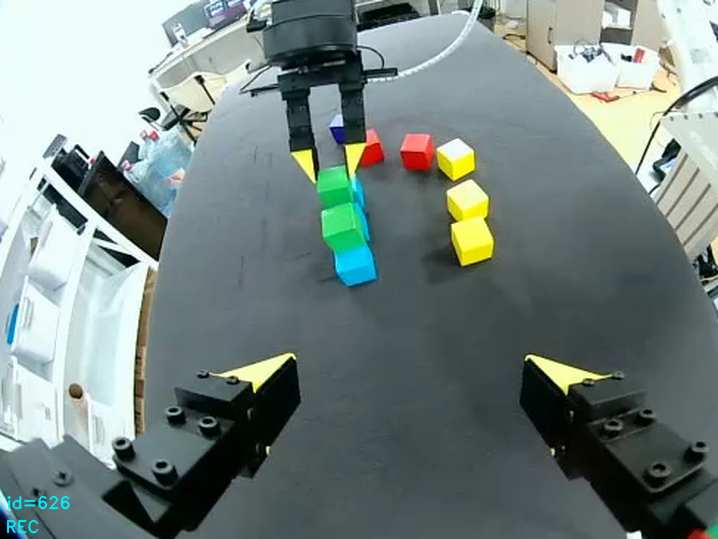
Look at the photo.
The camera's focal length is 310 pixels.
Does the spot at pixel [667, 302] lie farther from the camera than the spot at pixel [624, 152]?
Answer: Nope
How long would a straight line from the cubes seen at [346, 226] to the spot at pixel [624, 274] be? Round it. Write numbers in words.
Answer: Twenty-seven centimetres
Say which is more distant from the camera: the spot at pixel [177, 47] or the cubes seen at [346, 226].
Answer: The spot at pixel [177, 47]
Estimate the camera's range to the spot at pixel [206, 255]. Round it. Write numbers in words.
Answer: Thirty-nine centimetres
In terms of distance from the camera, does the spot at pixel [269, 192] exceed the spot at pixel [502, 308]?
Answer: Yep
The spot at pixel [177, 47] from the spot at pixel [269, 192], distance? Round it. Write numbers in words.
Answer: Three hundred six centimetres
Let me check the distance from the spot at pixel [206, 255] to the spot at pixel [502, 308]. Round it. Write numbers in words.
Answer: Thirty-seven centimetres
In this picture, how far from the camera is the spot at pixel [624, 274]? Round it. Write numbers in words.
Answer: Twenty-two centimetres
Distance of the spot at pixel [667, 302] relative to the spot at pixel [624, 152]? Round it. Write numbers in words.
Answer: One hundred fifty centimetres
